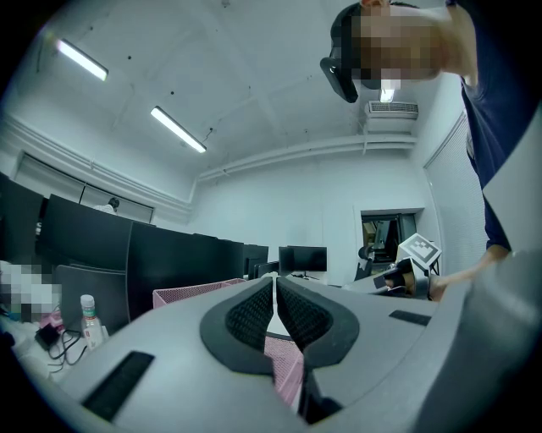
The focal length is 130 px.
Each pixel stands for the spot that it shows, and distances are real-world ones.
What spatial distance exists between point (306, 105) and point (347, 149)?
976 mm

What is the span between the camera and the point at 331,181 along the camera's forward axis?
2.04 m

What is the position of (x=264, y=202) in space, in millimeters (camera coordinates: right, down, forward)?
(-134, -264, 2411)

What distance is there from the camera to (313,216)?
1.99m

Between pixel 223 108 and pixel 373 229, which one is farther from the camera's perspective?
pixel 373 229

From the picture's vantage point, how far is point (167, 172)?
226.2 centimetres

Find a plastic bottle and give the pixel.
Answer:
(89, 320)

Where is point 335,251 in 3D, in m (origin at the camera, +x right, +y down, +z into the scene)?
(0.928, 0.513, 1.707)

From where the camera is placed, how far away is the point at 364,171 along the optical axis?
6.073 feet

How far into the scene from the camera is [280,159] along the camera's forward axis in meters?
2.20

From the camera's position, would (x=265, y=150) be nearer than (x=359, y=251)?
No

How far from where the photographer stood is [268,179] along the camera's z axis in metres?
2.54

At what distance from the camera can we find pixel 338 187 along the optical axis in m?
1.97

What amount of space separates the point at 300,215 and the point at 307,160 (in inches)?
44.72

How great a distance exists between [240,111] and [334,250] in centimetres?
271.5

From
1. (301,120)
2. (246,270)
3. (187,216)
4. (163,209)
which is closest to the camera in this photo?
(246,270)

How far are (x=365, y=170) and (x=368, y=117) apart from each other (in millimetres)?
873

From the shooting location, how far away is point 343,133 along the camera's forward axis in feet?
6.72
